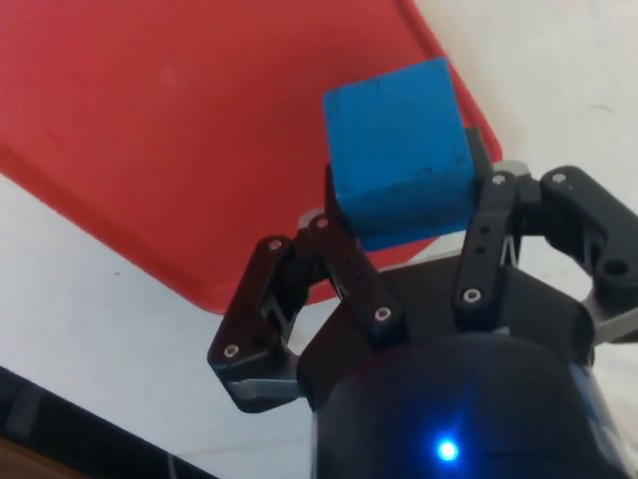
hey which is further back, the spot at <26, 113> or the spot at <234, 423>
the spot at <234, 423>
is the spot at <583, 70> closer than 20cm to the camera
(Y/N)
N
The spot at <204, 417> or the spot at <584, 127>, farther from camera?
the spot at <204, 417>
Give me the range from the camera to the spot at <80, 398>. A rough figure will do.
about 60cm
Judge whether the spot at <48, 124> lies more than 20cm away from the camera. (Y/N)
Y
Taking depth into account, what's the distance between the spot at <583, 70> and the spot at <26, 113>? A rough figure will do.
about 33cm
